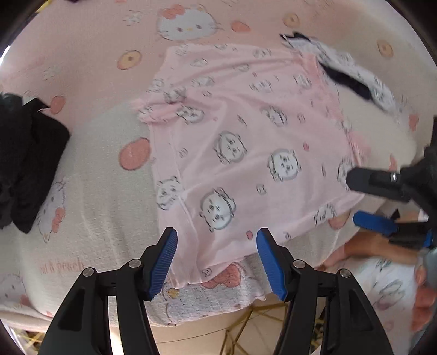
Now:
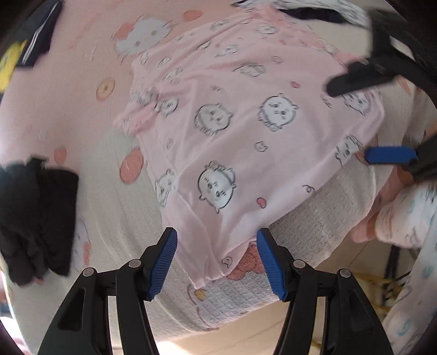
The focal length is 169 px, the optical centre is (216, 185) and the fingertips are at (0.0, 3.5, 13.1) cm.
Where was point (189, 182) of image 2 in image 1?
[195, 198]
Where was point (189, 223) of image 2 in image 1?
[187, 233]
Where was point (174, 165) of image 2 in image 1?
[181, 175]
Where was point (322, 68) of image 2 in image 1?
[332, 142]
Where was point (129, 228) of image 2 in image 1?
[117, 215]
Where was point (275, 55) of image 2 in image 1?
[301, 112]
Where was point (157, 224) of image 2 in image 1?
[149, 223]
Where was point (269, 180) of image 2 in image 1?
[260, 220]
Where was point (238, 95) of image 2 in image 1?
[257, 135]
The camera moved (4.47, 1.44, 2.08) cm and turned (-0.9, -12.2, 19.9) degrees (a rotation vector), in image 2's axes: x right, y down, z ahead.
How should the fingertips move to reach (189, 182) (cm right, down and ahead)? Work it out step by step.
Match in image 1: (195, 198)
Lens distortion: small
Without the rotation = (195, 198) rotated by (0.9, 12.2, -19.9) degrees = (236, 196)
Disparity in x = 236 - 189 = 47 px
Pixels from centre = 236 - 216 = 20 px
Depth = (focal length * move right - pixels from centre * move ahead) / disparity = (169 * 4.47 - 20 * 2.08) / 47 = (755.43 - 41.6) / 47 = 713.83 / 47 = 15.2 cm
Right of the camera = (x - centre x) * depth / focal length = (189 - 216) * 15.2 / 169 = -2.4 cm
Down from the camera = (y - centre y) * depth / focal length = (182 - 185) * 15.2 / 169 = -0.3 cm
Offset = (right, down, depth) - fingertips = (-2.4, -0.3, 15.2) - (0.0, 3.5, 13.1) = (-2.4, -3.8, 2.1) cm
Between the fingers? no
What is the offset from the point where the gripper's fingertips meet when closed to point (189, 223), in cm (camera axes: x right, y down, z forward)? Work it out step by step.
Match in image 1: (187, 233)
Lens distortion: small
Without the rotation = (187, 233) rotated by (0.9, 12.2, -19.9) degrees = (240, 231)
Disparity in x = 240 - 189 = 51 px
Pixels from centre = 240 - 216 = 24 px
Depth = (focal length * move right - pixels from centre * move ahead) / disparity = (169 * 4.47 - 24 * 2.08) / 51 = (755.43 - 49.92) / 51 = 705.51 / 51 = 13.8 cm
Right of the camera = (x - centre x) * depth / focal length = (189 - 216) * 13.8 / 169 = -2.2 cm
Down from the camera = (y - centre y) * depth / focal length = (223 - 185) * 13.8 / 169 = 3.1 cm
Offset = (right, down, depth) - fingertips = (-2.2, 3.1, 13.8) - (0.0, 3.5, 13.1) = (-2.2, -0.4, 0.7) cm
Between the fingers? maybe
